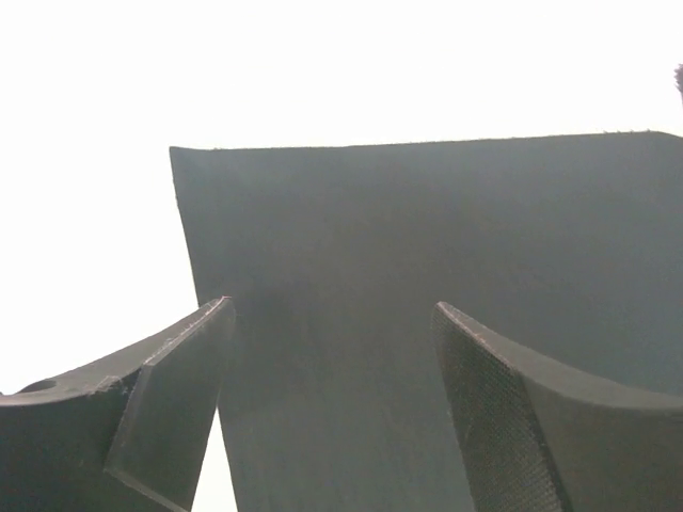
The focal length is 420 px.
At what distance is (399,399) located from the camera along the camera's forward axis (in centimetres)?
26.9

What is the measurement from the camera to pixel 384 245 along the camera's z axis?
10.15 inches

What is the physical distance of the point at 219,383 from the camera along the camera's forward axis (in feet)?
0.45

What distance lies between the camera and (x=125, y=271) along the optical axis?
8.44 inches

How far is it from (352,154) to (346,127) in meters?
0.02

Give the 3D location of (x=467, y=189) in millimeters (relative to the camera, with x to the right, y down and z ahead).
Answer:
(88, -46, 273)

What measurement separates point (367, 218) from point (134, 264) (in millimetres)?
132

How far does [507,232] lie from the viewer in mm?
285

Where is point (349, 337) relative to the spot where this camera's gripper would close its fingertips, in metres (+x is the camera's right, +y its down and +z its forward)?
(0.011, 0.029, 0.106)

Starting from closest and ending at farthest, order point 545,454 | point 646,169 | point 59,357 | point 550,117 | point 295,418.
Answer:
point 545,454 < point 59,357 < point 295,418 < point 550,117 < point 646,169

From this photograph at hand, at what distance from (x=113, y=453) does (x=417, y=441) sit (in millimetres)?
241

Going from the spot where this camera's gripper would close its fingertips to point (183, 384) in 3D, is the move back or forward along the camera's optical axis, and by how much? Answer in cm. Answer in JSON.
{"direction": "back", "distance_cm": 4.5}

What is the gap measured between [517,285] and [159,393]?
10.28 inches

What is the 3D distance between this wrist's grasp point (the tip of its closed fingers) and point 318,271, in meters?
0.10

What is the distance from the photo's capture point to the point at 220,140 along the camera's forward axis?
0.734ft

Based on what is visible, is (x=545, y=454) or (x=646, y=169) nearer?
(x=545, y=454)

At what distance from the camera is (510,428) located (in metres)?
0.08

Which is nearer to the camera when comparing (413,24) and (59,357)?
(59,357)

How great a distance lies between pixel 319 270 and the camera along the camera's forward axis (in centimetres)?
24.7

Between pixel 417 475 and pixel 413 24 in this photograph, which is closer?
pixel 413 24

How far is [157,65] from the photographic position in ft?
0.69

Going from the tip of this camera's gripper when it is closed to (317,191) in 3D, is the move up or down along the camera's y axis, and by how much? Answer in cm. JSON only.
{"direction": "up", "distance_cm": 5.8}

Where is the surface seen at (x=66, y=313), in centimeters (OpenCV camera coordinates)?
(-13.3, 2.7, 20.8)

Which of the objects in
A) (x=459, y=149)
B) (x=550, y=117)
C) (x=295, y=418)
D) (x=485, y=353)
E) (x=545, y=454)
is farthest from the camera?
(x=550, y=117)

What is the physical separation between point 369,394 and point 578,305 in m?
0.17

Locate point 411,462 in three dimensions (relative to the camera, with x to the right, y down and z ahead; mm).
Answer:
(52, 134, 276)

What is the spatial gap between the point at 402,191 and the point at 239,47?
123mm
